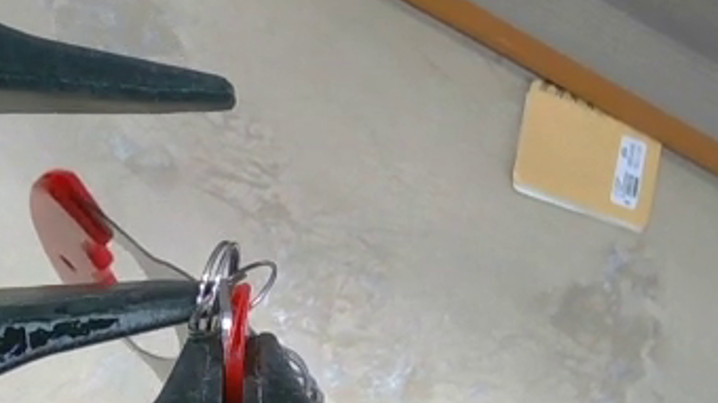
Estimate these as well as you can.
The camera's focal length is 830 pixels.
- If the image were cropped to keep only x < width / 2, would the yellow notepad be cut out?
A: yes B: no
- A
- After a vertical flip of this frame, where would the yellow notepad appear: left or right?
A: left B: right
- B
